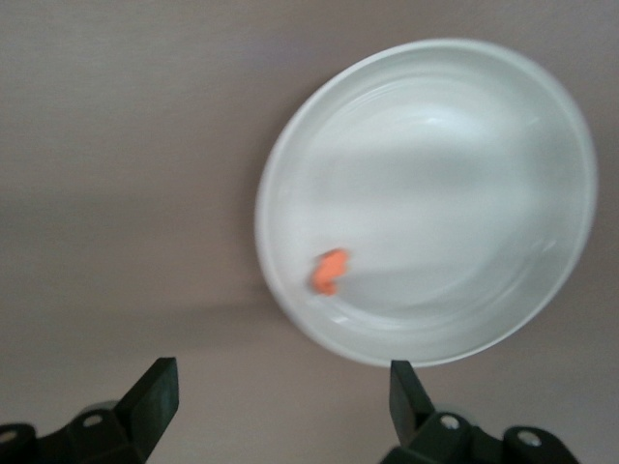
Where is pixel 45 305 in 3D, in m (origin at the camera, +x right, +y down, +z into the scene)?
(-0.182, 0.049, 0.253)

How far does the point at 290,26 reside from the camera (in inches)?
8.11

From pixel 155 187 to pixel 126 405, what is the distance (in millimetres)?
147

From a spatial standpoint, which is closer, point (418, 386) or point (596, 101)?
point (418, 386)

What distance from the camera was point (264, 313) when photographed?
0.262 meters

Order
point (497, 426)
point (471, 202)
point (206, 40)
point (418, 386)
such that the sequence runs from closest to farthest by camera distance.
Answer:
point (418, 386), point (206, 40), point (471, 202), point (497, 426)

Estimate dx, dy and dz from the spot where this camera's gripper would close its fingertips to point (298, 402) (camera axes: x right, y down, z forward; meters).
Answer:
(0.000, 0.071, 0.123)

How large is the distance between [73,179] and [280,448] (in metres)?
0.251

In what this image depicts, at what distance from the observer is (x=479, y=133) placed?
0.731 ft

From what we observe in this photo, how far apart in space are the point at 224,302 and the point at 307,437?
0.444 feet

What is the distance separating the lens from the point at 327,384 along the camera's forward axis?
28.3 cm

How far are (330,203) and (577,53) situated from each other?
169 mm

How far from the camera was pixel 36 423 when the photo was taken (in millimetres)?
283

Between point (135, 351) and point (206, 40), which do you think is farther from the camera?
point (135, 351)

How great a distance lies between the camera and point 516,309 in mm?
248

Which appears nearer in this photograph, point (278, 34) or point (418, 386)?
point (418, 386)

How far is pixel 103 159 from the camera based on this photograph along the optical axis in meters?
0.224

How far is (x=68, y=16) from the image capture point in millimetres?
200

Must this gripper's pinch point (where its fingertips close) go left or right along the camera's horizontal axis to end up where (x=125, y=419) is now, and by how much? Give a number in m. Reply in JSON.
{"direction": "left", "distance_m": 0.046}

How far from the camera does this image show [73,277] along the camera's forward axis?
0.811ft

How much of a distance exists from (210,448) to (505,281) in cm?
25.8

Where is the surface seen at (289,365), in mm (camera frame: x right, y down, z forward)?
(-16, 98, 276)

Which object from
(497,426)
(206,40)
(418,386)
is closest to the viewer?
(418,386)

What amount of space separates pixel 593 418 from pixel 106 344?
38.4 cm

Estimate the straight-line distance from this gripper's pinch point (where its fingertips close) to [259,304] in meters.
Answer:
0.099

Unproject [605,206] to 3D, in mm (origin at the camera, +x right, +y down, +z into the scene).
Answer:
(196, -18, 247)

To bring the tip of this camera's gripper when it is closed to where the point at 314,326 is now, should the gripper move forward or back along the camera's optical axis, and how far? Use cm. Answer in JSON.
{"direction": "forward", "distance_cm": 8.1}
